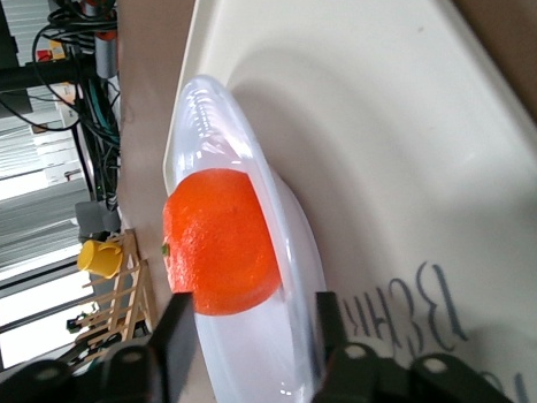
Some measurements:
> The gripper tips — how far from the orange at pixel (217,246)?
1.7 inches
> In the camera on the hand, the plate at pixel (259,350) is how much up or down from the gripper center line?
down 2.6 inches
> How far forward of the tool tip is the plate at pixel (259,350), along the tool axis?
3.4 inches
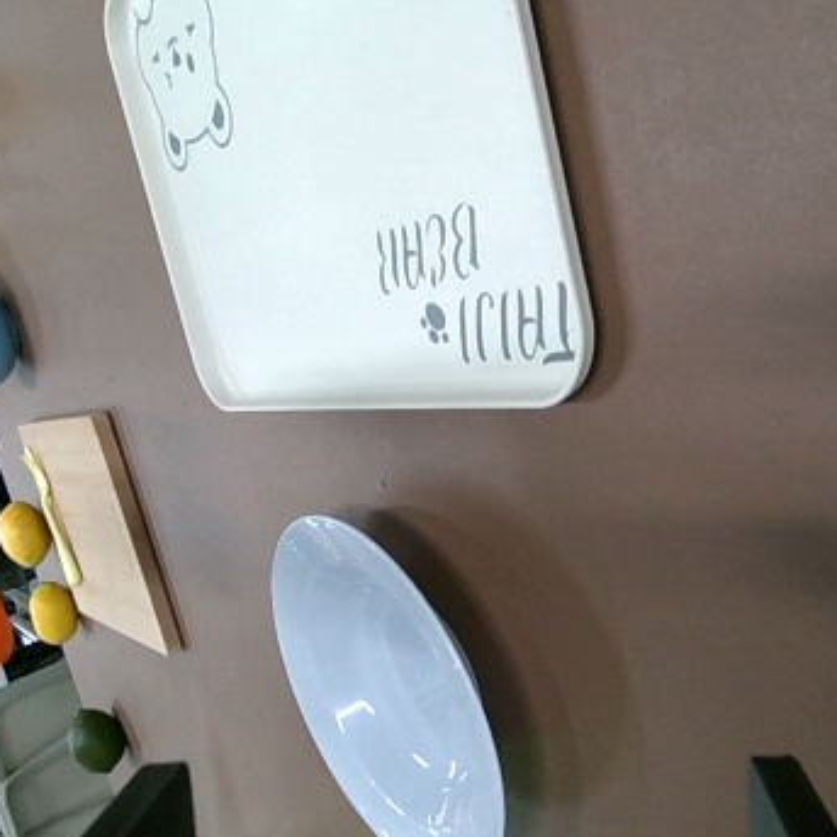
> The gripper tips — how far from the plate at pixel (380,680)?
16.6 inches
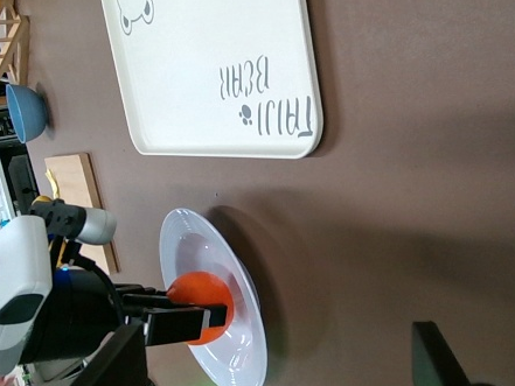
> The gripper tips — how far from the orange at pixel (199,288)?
13.3 inches
